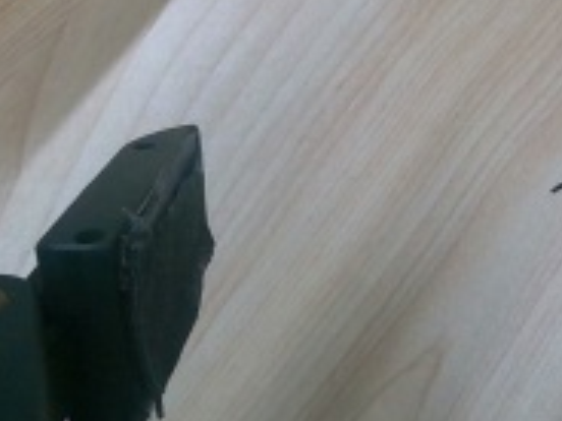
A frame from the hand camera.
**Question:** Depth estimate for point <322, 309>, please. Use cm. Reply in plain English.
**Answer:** The estimated depth of point <322, 309> from the camera is 16.5cm.

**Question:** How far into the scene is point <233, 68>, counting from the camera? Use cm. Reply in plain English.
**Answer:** The depth of point <233, 68> is 18.4cm.

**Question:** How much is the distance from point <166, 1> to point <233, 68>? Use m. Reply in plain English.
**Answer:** From point <166, 1> to point <233, 68> it is 0.029m.

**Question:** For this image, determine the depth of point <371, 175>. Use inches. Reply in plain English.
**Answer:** Looking through the camera, point <371, 175> is about 6.8in away.

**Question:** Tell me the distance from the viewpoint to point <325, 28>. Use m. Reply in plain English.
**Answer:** The range from the camera to point <325, 28> is 0.185m.

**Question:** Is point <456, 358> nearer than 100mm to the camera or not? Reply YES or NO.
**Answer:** NO

